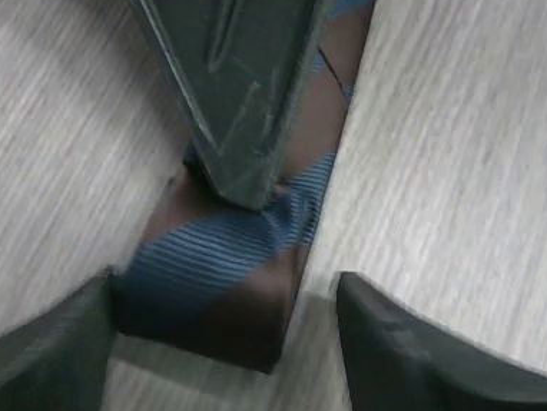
From the camera's viewpoint, the closer of pixel (152, 181) and pixel (218, 55) is pixel (218, 55).
In this image, the depth of pixel (224, 142) is roughly 14 centimetres.
Relative to the camera, pixel (529, 255) sits at a depth of 17 centimetres.
